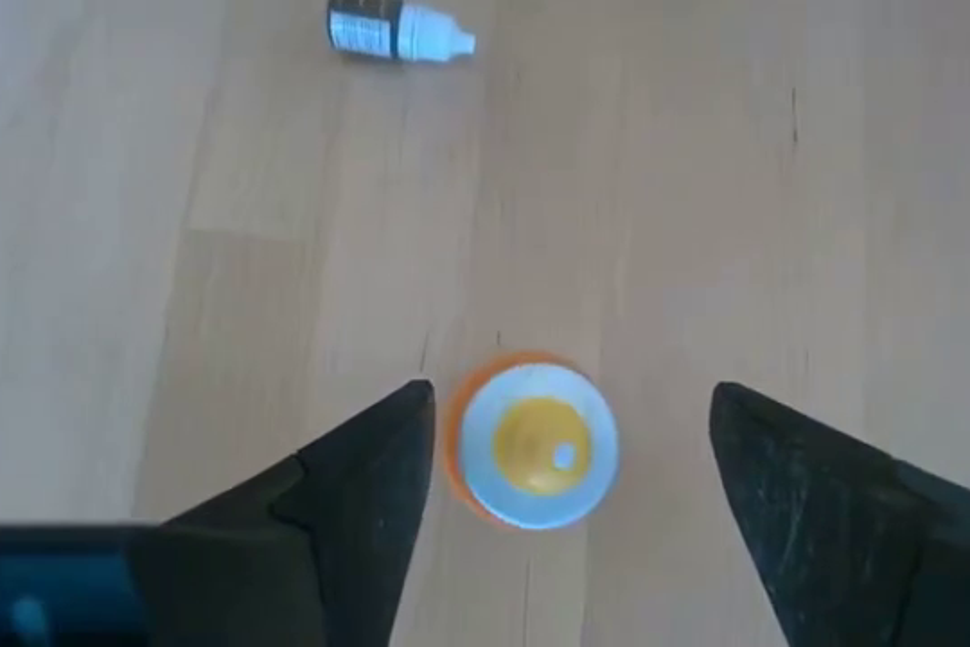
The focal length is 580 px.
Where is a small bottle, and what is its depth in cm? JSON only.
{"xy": [394, 29], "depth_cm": 18.7}
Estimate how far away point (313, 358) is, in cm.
18.3
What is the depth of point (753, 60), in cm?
21.2
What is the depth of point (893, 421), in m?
0.195
